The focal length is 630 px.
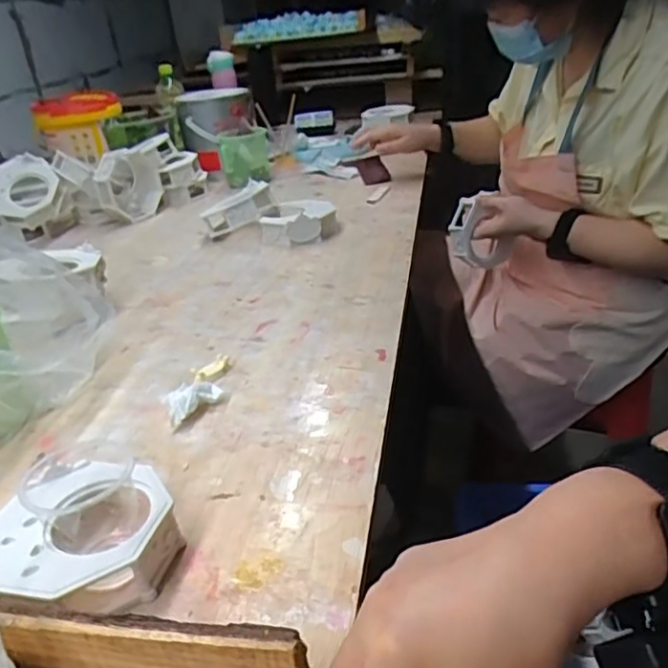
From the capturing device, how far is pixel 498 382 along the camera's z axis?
1.078 meters

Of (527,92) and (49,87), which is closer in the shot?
(527,92)

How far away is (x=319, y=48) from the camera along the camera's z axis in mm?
1642

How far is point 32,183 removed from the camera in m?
1.045

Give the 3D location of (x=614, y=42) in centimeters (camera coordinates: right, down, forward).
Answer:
(39.8, -41.1, 93.4)

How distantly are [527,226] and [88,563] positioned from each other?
83.7 cm

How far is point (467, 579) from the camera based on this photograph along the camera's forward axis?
22.7cm

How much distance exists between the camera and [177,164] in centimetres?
117.1

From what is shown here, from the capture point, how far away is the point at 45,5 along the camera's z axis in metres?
1.809

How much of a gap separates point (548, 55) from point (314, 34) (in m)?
0.788

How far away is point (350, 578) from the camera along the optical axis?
1.218 feet

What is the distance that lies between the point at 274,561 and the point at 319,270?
50.9 centimetres

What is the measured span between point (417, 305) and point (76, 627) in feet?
2.805

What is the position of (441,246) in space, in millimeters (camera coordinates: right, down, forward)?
(204, -166, 1220)

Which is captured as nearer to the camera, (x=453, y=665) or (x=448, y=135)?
(x=453, y=665)

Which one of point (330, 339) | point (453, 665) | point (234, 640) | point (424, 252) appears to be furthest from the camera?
point (424, 252)

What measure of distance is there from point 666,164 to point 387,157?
0.502 meters

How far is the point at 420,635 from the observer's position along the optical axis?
0.219 m

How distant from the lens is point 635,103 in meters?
0.873

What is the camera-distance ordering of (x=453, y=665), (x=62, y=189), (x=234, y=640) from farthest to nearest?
(x=62, y=189)
(x=234, y=640)
(x=453, y=665)

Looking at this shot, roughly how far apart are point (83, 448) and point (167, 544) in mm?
171

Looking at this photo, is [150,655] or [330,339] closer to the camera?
[150,655]

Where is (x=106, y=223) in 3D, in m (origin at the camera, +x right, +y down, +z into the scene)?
(-0.401, -0.194, 1.121)
